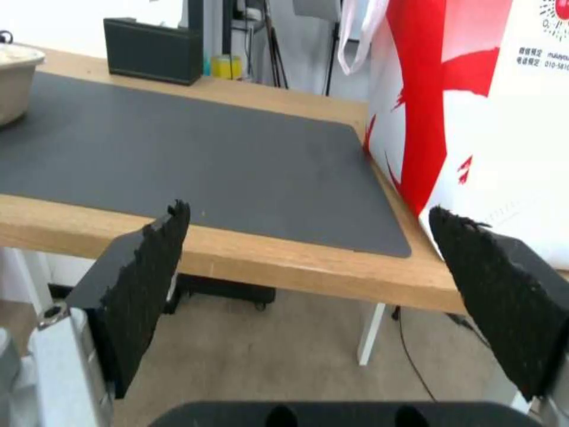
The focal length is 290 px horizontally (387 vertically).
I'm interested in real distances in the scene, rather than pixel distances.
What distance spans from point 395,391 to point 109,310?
139.8 centimetres

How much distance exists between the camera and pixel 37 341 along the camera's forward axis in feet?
0.211

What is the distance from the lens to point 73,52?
853mm

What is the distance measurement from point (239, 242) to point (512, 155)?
26.9cm

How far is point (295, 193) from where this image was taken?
0.380 metres

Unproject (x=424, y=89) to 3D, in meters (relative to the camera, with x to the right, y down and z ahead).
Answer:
(0.143, -0.095, 0.290)

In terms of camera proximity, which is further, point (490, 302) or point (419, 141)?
point (419, 141)

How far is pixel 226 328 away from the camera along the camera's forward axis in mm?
1359

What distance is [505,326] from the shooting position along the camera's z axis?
0.088 m

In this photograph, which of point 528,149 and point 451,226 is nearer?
point 451,226

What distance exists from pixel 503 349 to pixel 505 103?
22.9 centimetres

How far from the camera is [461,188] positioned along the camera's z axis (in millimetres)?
279

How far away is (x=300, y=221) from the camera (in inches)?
13.05

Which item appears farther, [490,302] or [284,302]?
[284,302]

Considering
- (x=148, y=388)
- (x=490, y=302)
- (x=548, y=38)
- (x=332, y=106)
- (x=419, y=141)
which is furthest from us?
(x=148, y=388)

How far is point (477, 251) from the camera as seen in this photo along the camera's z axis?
0.328 ft

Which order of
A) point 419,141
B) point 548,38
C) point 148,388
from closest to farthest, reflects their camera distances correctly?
point 548,38, point 419,141, point 148,388

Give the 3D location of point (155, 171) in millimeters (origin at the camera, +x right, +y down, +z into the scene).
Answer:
(-173, -42, 383)

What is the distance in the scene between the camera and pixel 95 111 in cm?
51.3

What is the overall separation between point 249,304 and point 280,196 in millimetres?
1184

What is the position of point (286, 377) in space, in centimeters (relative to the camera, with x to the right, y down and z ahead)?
(1.0, 52.8, 121.9)

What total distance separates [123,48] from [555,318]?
2.758ft

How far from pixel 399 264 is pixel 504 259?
0.695ft
